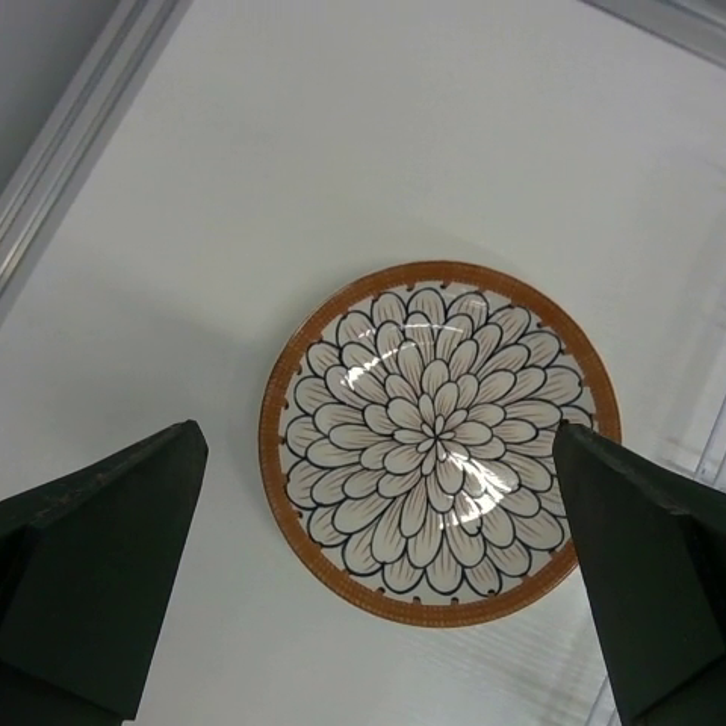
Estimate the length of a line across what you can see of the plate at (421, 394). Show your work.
Real size ≈ 20.5 cm
Edge pixels: (372, 611), (493, 270)
Apparent size = sqrt((493 - 372)^2 + (611 - 270)^2) = 362 px
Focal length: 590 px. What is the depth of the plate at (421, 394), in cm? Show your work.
Distance from the camera = focal length * real size / apparent size = 590 * 20.5 / 362 = 33.4 cm
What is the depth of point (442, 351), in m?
0.358
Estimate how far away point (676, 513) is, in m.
0.086
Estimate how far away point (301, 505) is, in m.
0.332
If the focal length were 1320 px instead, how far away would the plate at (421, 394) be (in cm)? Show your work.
Distance from the camera = focal length * real size / apparent size = 1320 * 20.5 / 362 = 74.8 cm
